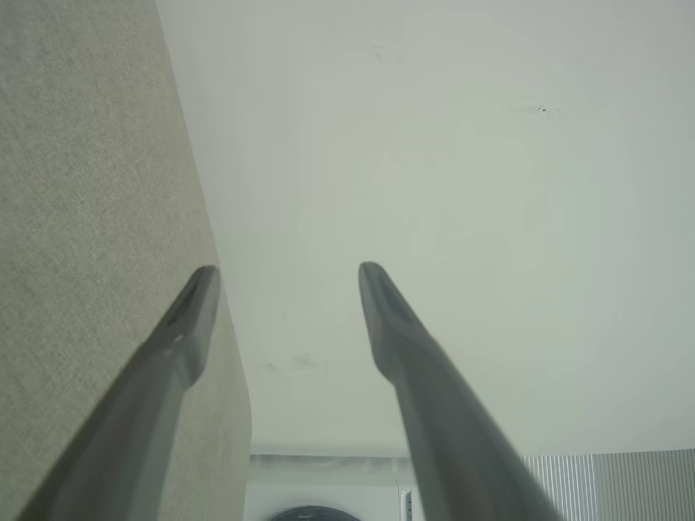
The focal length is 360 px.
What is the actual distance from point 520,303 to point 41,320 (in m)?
0.932

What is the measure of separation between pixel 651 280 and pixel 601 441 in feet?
1.936

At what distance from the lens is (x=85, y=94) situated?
184 millimetres

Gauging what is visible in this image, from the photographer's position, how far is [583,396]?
1.105 meters

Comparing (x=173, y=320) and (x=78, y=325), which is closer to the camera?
(x=173, y=320)

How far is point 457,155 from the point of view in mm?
651

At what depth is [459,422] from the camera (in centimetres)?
6.4

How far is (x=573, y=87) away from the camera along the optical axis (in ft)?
1.993

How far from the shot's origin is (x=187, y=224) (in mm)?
341

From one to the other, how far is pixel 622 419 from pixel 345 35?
131.2 cm

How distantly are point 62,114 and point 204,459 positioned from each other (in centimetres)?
35.4

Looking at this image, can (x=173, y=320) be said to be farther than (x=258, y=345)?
No

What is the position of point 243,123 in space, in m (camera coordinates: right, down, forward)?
(-0.171, -0.227, 0.562)

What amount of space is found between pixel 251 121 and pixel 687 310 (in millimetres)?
1135

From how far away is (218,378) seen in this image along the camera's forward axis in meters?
0.430

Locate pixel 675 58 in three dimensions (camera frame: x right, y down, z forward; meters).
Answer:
(0.533, -0.327, 0.593)

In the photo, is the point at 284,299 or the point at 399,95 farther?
the point at 284,299

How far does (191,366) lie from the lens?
0.081 meters

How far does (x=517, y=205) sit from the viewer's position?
2.398ft

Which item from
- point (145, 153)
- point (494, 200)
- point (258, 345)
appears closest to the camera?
point (145, 153)

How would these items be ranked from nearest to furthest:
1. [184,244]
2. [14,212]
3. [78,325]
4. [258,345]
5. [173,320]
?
[173,320] < [14,212] < [78,325] < [184,244] < [258,345]

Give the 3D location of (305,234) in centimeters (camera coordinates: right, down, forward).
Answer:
(-8.4, -5.3, 70.6)

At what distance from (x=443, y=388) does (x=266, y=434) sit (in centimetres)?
126.4
